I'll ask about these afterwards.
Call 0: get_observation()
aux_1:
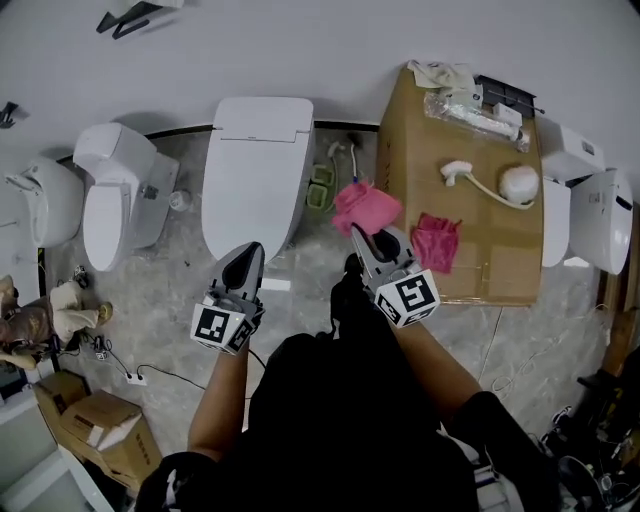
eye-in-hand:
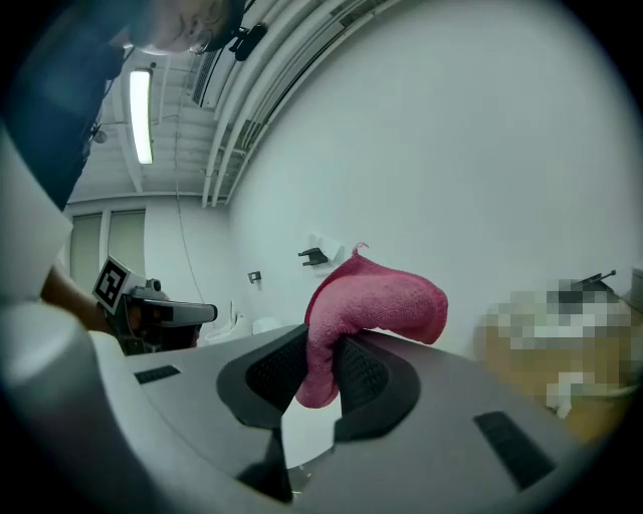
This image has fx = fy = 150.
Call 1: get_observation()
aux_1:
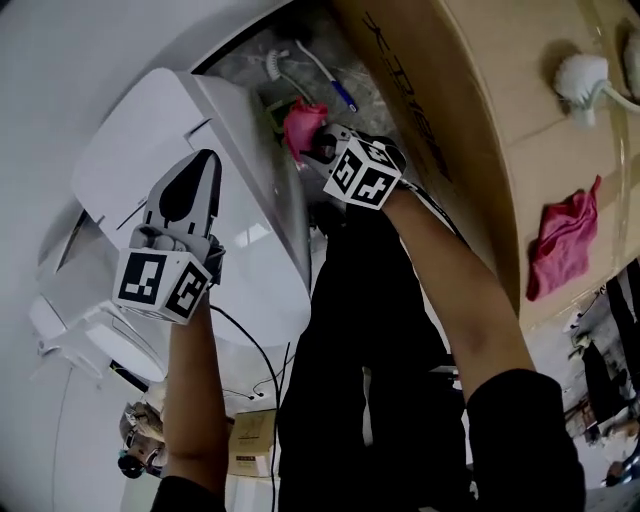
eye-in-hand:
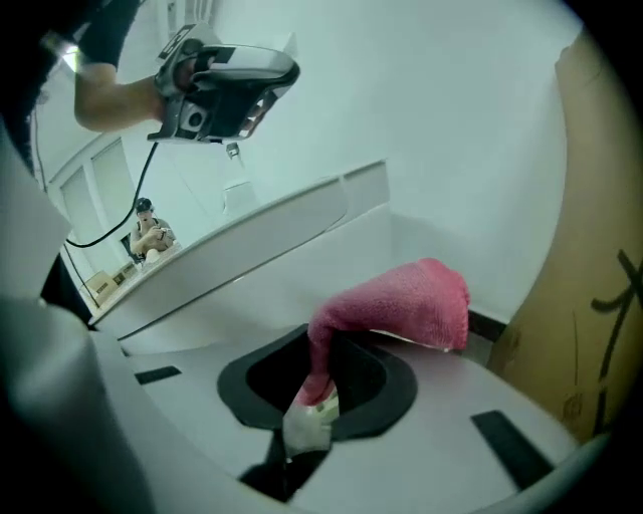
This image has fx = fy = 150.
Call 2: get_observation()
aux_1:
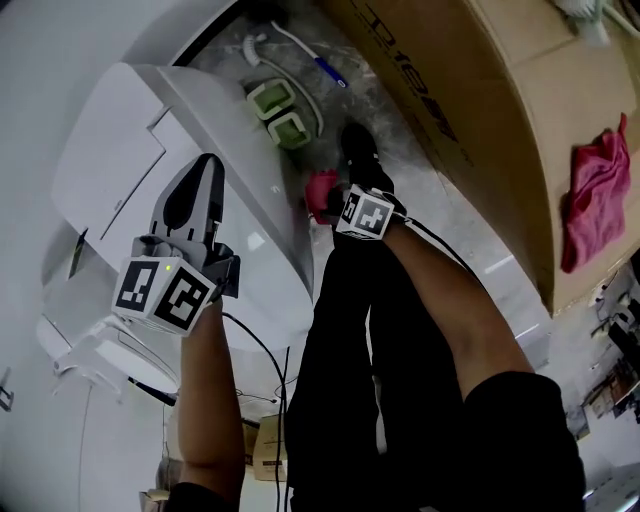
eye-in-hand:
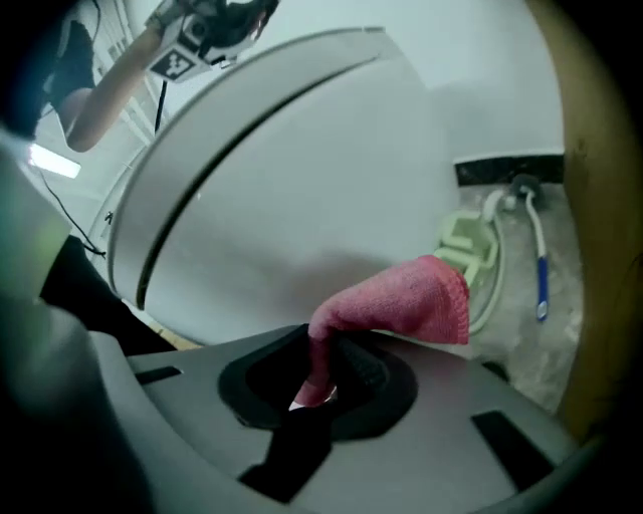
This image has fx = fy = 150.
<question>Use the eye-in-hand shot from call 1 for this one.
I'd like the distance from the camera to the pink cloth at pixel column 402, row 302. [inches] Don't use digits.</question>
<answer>Three inches.</answer>
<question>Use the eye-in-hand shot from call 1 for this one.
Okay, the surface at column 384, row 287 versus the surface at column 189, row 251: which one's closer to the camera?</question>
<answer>The surface at column 384, row 287.</answer>
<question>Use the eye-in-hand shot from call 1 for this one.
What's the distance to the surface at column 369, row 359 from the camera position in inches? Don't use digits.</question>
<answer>Two inches.</answer>
